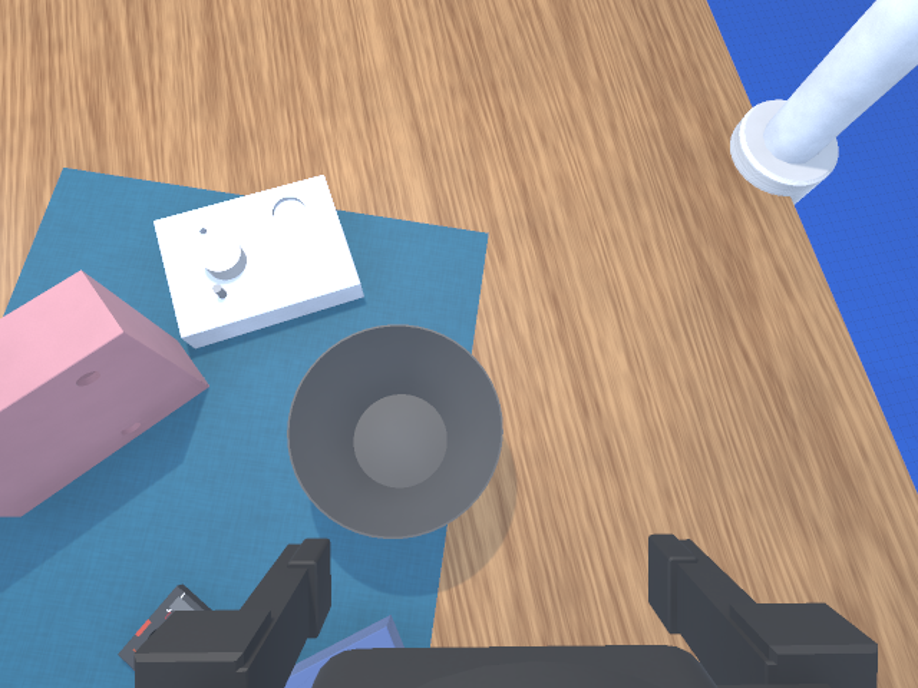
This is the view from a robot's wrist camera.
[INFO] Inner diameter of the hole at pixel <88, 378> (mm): 13
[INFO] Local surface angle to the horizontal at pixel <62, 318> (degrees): 0
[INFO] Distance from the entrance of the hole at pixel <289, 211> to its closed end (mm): 5
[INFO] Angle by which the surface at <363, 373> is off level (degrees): 63
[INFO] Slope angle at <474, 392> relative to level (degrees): 65
